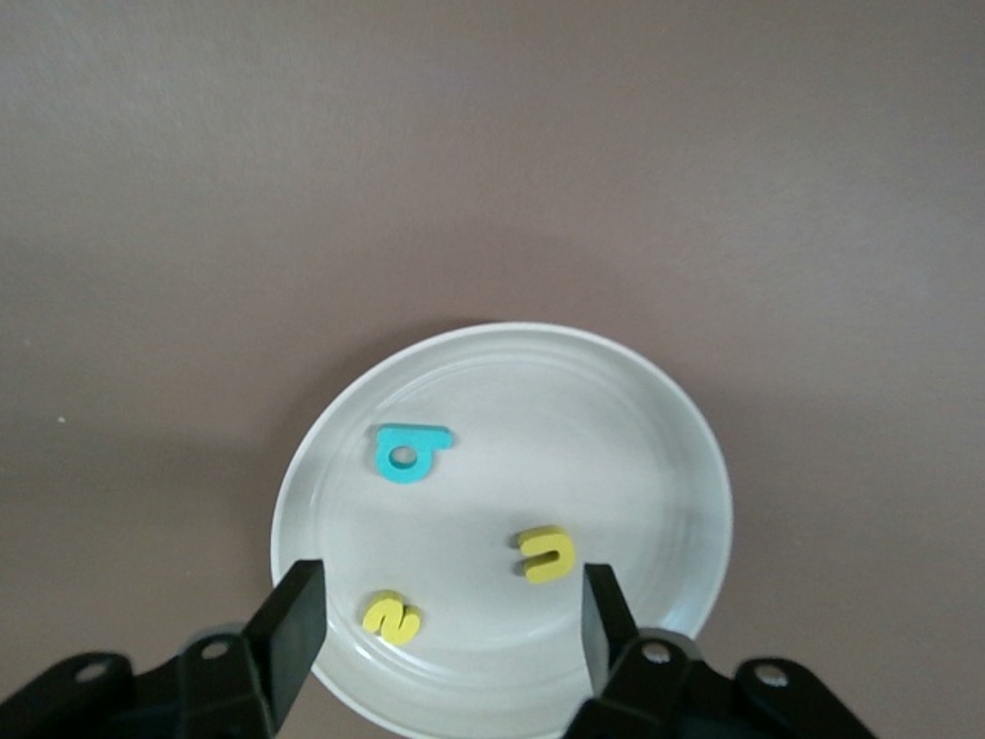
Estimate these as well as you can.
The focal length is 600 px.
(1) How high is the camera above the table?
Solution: 10.1 inches.
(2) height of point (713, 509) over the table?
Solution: 0.8 inches.
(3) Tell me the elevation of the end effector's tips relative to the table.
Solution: 4.2 inches.
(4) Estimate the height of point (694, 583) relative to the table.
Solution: 0.7 inches.
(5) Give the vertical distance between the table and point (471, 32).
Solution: 0.0 inches.
